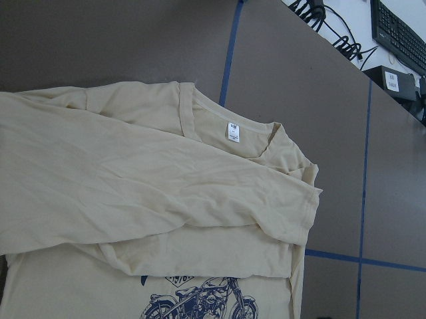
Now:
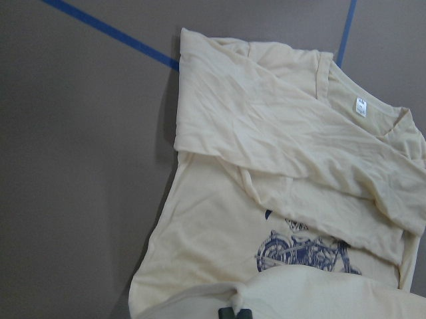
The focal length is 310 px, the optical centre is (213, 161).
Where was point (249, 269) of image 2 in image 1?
out of view
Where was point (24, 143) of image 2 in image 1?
out of view
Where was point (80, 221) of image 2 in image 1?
out of view
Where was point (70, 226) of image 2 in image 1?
out of view
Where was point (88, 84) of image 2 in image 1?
out of view
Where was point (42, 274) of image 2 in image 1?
out of view
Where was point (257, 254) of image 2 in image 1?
out of view
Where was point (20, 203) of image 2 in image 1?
out of view
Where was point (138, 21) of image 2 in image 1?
out of view
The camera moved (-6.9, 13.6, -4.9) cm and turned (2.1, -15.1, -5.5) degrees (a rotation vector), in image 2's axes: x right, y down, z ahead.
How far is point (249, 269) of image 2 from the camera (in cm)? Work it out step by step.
Same point in image 1: out of view, so can't triangulate
Estimated depth ≈ 34.9 cm
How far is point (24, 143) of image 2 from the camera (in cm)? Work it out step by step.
Same point in image 1: out of view, so can't triangulate
Estimated depth ≈ 28.1 cm
